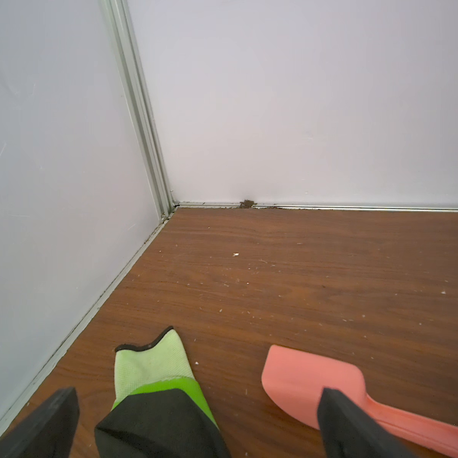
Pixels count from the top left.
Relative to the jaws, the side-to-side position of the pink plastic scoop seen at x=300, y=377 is 8.9 centimeters right.
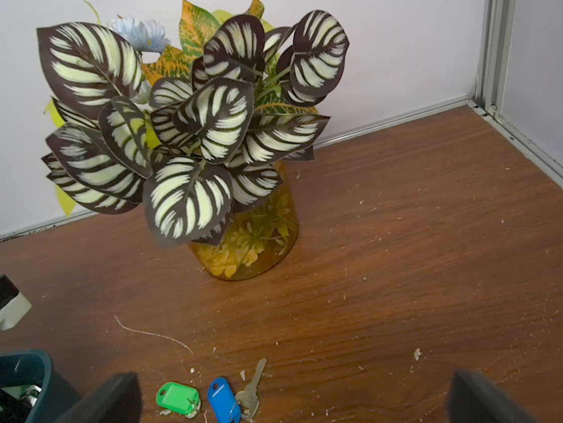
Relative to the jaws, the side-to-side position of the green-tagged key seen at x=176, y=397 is 10.6 centimeters left.
